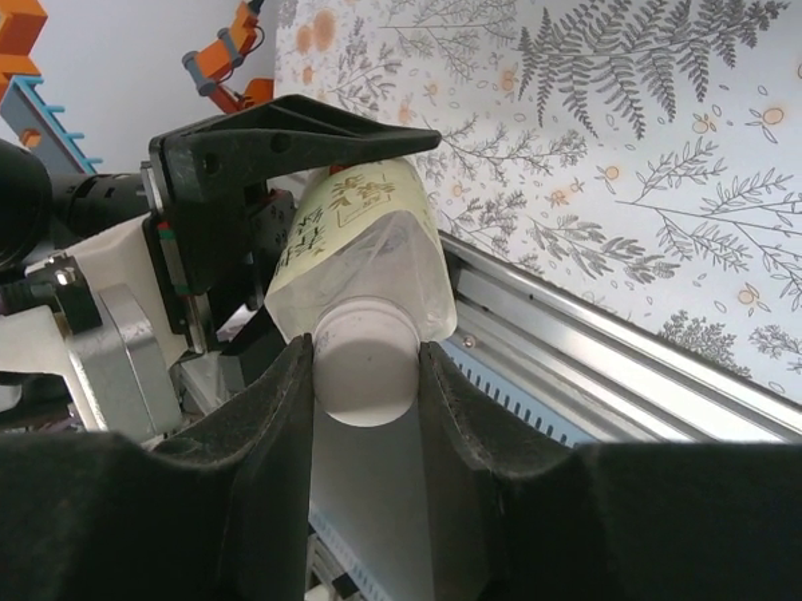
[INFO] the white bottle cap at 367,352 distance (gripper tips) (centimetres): 1.5
